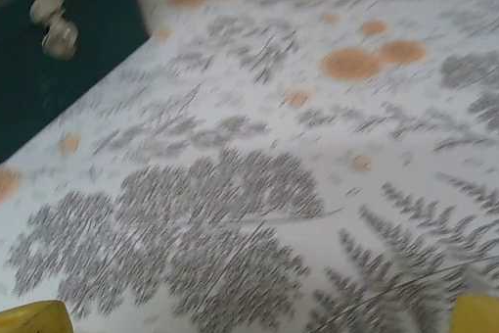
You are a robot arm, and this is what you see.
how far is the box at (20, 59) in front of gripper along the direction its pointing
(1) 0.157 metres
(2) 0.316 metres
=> (1) 0.157 metres
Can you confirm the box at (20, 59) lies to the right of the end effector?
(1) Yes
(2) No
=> (2) No
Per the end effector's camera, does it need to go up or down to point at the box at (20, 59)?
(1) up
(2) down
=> (1) up
